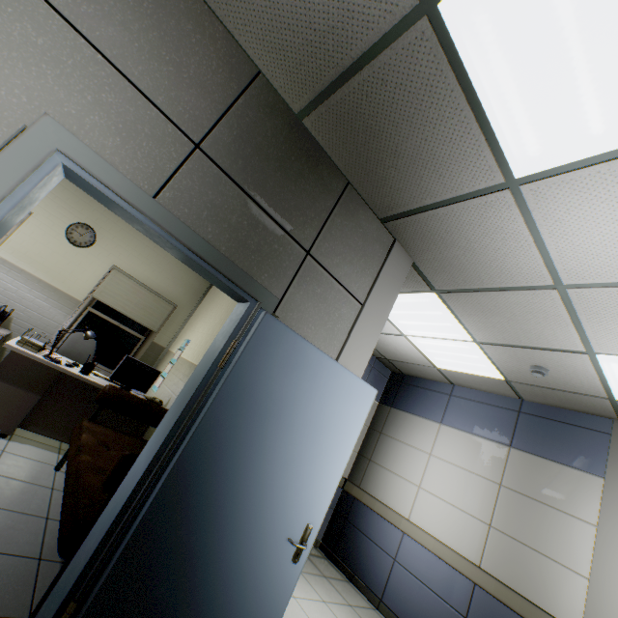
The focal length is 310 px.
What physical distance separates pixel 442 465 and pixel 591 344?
2.82 m

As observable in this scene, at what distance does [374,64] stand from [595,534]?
4721mm

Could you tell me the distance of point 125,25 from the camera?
4.98ft

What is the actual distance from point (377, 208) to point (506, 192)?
2.94 ft

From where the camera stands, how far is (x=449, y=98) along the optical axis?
156 cm

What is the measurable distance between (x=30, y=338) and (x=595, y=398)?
6.38 meters

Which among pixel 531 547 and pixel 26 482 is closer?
pixel 26 482

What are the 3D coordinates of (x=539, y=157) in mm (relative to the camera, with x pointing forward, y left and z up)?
(1599, -1191, 782)

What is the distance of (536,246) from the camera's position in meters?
2.08

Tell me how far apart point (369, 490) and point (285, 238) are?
4.78 metres

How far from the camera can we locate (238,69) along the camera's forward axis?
1863mm

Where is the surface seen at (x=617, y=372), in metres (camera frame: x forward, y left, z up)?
(2.81, -2.81, -0.58)

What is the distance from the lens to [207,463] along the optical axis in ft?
5.43

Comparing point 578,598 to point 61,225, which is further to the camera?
point 61,225

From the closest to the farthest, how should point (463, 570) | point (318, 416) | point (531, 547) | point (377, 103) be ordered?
point (377, 103) → point (318, 416) → point (531, 547) → point (463, 570)

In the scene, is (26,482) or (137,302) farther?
(137,302)

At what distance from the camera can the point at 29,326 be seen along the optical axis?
506cm

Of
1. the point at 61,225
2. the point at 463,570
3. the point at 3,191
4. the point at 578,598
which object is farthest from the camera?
the point at 61,225

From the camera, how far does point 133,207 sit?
153 centimetres

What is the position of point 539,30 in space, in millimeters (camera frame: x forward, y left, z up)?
(1210, -902, 1091)

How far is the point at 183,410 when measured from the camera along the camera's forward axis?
5.54ft

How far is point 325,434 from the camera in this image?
81.0 inches

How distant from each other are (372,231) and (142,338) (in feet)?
17.6
